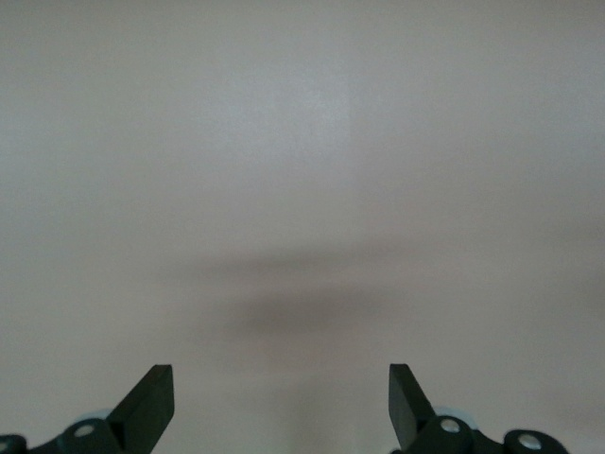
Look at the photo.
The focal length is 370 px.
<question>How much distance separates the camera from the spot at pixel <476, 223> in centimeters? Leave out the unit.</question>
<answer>57.5</answer>
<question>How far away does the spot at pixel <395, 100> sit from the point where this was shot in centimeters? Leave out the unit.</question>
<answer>54.5</answer>
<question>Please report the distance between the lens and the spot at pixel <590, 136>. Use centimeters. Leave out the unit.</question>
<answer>55.6</answer>
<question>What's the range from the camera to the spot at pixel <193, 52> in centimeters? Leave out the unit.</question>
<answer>53.1</answer>
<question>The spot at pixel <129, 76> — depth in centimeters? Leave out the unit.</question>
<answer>53.5</answer>
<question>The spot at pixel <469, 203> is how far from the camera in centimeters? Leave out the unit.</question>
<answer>57.0</answer>
